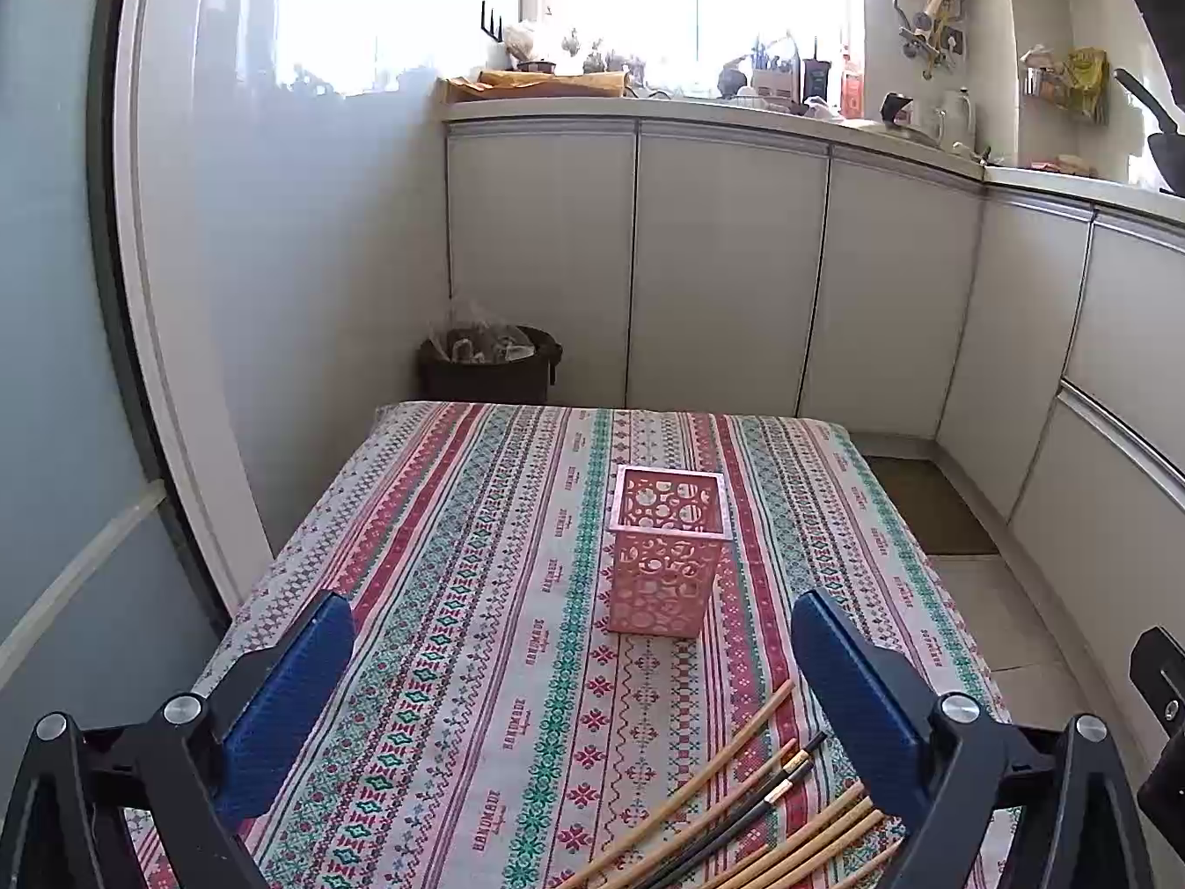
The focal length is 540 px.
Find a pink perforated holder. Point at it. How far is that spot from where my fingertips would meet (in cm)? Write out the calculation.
Where the fingertips would meet: pixel (574, 587), depth ≈ 13.1 cm
Pink perforated holder: pixel (670, 540), depth ≈ 32.6 cm
Ahead = object depth - fingertip depth = 32.6 - 13.1 = 19.5 cm
Right of the fingertips ≈ 5.8 cm
Down from the fingertips ≈ 2.3 cm
Straight-line distance = √(ahead² + right² + down²) = √(19.5² + 5.8² + 2.3²) = 20.5 cm
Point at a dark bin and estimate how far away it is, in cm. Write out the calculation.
Pixel: (523, 381)
Opposite edges: (417, 365), (556, 365)
Apparent size = 556 - 417 = 139 px
Real size ≈ 26.5 cm
Depth = focal length · real size / apparent size = 540 · 26.5 / 139 = 102.9 cm
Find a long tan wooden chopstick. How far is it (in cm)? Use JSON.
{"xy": [753, 726], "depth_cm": 29.6}
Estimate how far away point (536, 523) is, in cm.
48.9
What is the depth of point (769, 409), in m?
1.196
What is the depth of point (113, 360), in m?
0.245
